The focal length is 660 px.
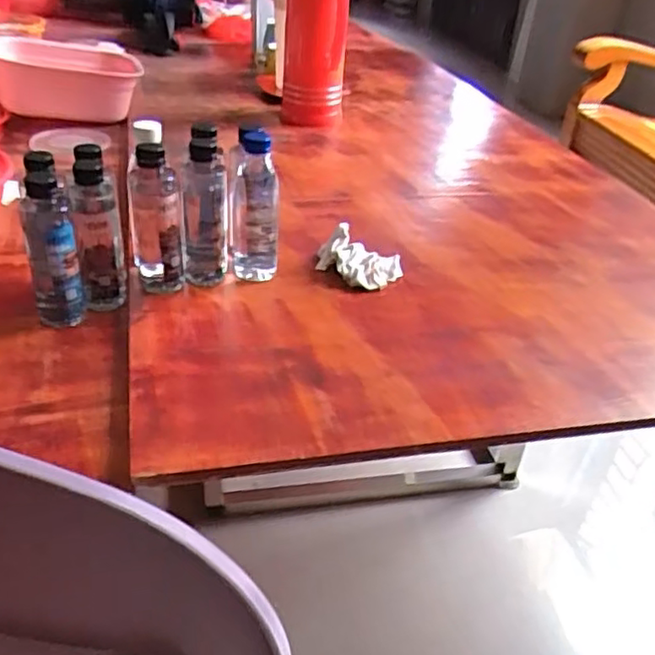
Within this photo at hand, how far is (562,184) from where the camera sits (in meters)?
1.255

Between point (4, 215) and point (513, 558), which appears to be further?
point (513, 558)

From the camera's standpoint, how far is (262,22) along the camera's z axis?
1.864 m

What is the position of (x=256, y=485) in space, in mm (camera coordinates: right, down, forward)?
(-129, 285, 1192)

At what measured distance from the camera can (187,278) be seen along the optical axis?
0.854 meters

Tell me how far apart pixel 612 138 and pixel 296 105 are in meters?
1.547

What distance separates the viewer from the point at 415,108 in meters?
1.627

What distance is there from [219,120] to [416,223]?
2.219 ft

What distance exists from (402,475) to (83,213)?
2.519 ft

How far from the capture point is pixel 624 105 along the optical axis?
2.576 meters

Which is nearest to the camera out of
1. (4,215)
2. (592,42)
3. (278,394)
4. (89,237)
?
(278,394)

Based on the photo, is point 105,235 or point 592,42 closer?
point 105,235

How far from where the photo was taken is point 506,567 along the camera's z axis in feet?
3.825

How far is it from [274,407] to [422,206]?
1.932 ft

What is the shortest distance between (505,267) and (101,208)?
21.75 inches

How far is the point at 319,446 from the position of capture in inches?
24.14

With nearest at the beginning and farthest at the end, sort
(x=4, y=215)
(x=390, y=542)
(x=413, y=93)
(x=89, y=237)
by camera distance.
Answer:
(x=89, y=237) → (x=4, y=215) → (x=390, y=542) → (x=413, y=93)

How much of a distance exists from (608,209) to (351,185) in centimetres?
46.0

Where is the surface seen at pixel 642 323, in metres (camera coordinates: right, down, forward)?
(0.412, -0.005, 0.869)

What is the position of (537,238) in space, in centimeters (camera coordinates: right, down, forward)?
(32.7, -13.9, 103.8)

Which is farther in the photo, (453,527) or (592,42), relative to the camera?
(592,42)

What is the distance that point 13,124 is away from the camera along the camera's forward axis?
134.8 cm

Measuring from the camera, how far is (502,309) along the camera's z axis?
0.854 metres
